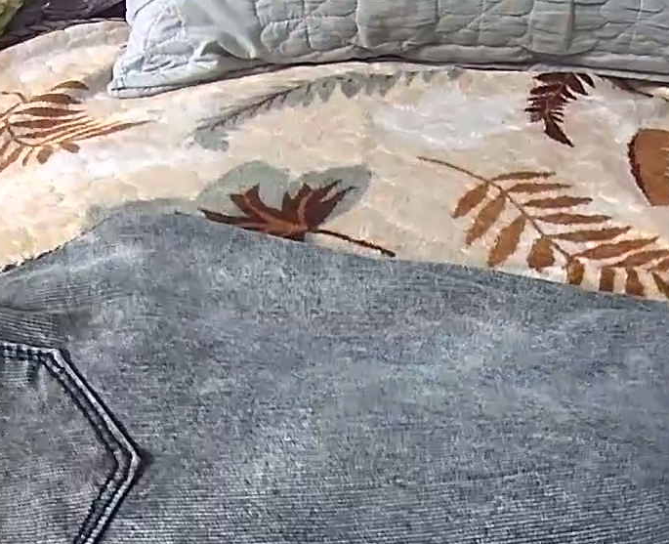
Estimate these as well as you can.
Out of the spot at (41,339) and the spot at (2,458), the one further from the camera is the spot at (41,339).
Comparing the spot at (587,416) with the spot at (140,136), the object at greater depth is the spot at (140,136).
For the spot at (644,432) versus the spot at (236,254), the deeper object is the spot at (236,254).
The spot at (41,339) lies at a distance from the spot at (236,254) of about 80 mm.
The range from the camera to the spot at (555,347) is 215 mm.
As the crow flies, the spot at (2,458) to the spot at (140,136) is 263 mm.
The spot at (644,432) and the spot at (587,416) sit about 22 mm from each other.
